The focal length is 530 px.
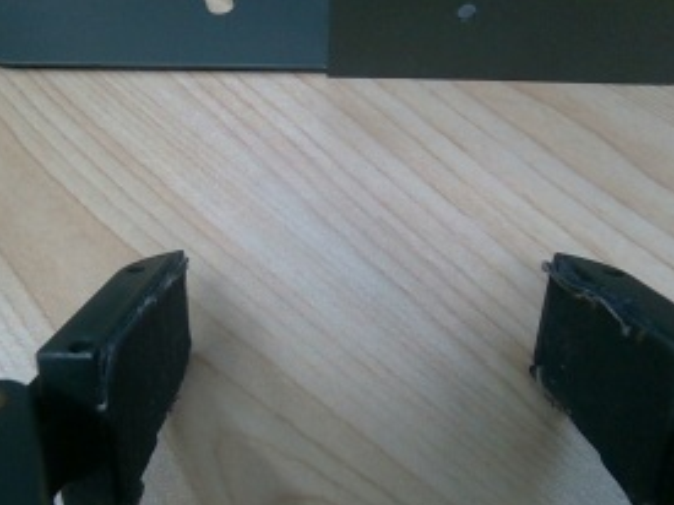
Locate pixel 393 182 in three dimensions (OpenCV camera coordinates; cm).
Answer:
(1.3, -1.6, 12.7)

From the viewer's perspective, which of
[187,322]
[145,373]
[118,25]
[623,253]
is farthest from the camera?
[118,25]

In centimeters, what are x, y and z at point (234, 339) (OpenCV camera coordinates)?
(-2.1, 1.7, 10.6)

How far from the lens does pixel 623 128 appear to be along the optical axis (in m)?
0.14

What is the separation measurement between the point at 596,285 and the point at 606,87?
0.09m

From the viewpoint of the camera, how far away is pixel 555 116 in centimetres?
14.0

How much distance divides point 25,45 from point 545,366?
0.15 meters

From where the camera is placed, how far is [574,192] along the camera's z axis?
128 mm

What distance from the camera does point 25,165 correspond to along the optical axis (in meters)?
0.13

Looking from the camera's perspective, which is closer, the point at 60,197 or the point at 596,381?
the point at 596,381

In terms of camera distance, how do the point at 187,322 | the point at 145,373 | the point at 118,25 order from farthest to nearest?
the point at 118,25
the point at 187,322
the point at 145,373

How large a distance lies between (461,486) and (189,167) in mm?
91

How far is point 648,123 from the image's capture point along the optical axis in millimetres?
140

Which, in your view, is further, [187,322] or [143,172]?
[143,172]

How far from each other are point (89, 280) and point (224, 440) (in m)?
0.05

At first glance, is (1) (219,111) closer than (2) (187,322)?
No

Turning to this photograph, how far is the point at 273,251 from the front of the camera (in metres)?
0.12

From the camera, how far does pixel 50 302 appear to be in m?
0.11

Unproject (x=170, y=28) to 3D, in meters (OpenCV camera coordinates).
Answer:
(-0.047, -0.064, 0.150)

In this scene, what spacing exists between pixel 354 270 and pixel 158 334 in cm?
5.0

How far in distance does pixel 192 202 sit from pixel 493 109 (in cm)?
8.0

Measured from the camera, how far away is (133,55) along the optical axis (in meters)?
0.14

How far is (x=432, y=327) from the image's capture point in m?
0.11
